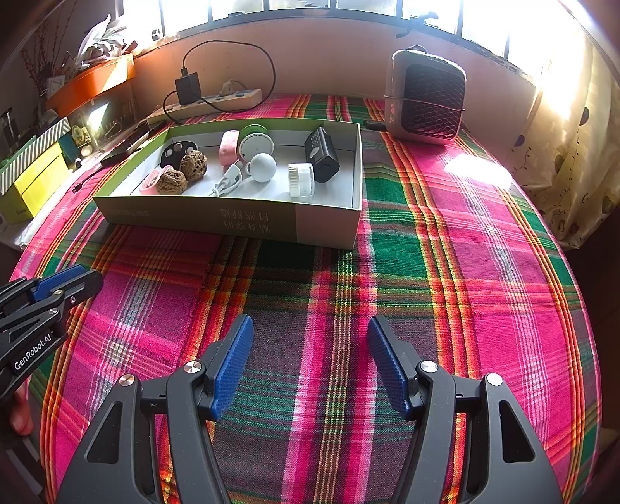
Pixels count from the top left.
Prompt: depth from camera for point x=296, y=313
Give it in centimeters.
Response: 13.0

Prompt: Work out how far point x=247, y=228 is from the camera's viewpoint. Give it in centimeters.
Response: 15.5

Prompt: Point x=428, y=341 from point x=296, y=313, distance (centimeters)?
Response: 7.7

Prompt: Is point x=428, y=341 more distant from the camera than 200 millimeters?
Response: no

